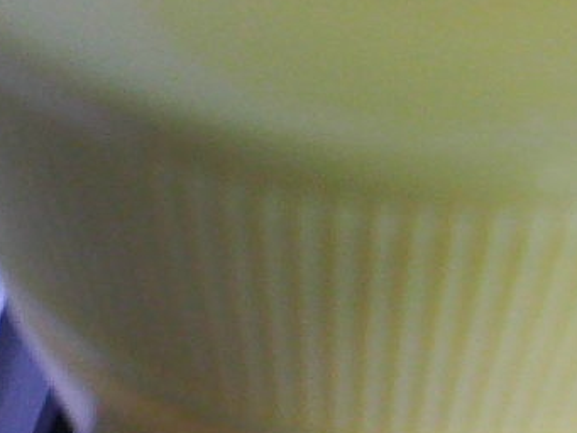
distance from camera to pixel (430, 175), in mm? A rough figure will do. Answer in a sentence. The camera is 100 mm from pixel (430, 175).
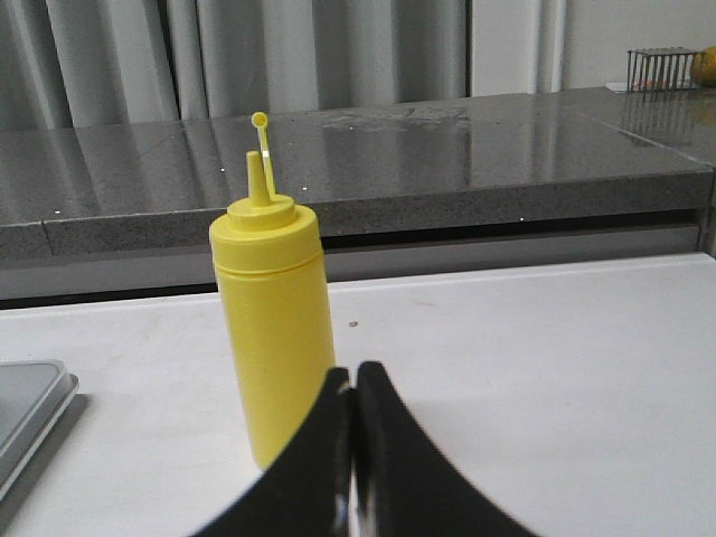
distance from camera to pixel (648, 376), in mm? A rough figure will do. Answer in a sentence. The camera is 416 mm from pixel (648, 376).
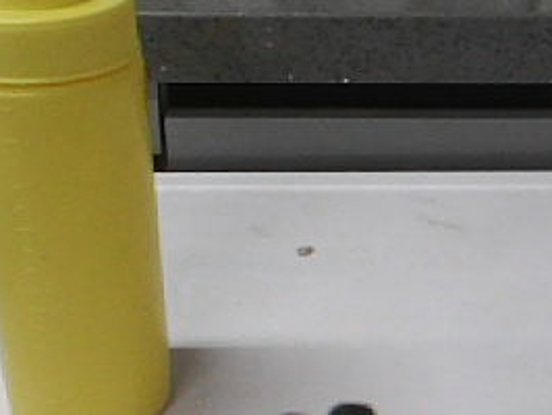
distance from camera to pixel (32, 345), in mm? A rough figure will do. Answer in a sentence. The camera is 360 mm from pixel (32, 345).
